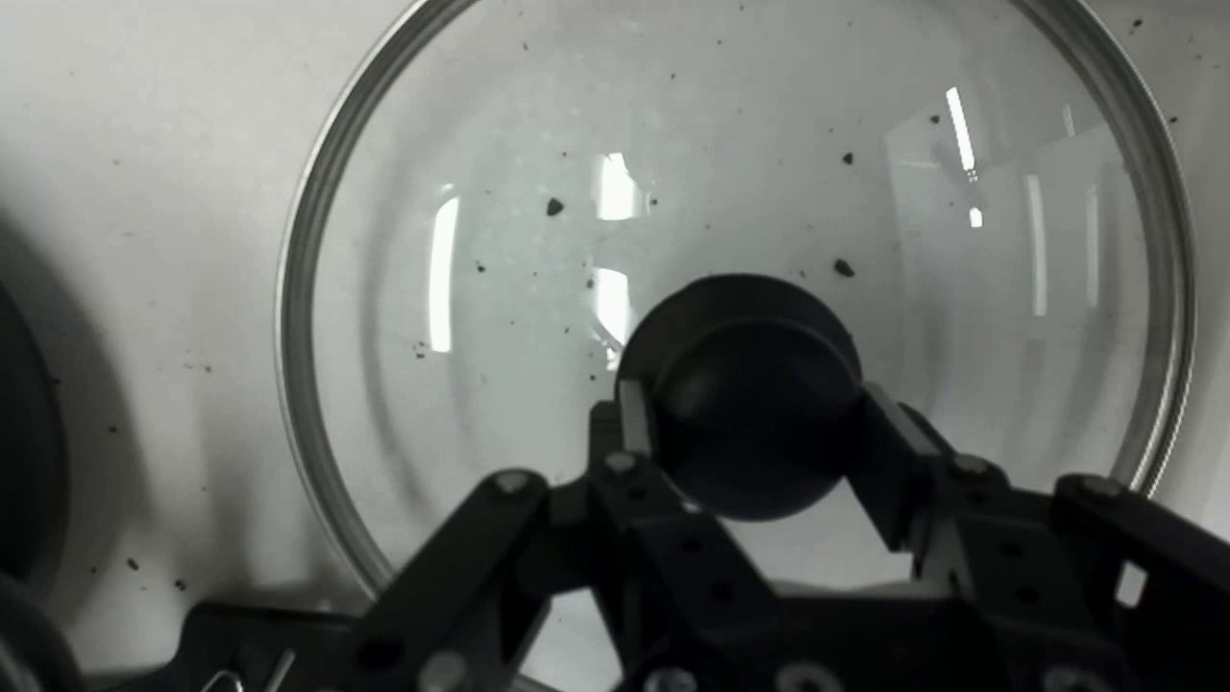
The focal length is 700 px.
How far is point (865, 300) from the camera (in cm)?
23.4
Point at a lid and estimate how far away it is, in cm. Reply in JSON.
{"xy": [898, 152], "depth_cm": 22.4}
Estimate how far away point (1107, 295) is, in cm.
23.0
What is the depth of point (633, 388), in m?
0.160
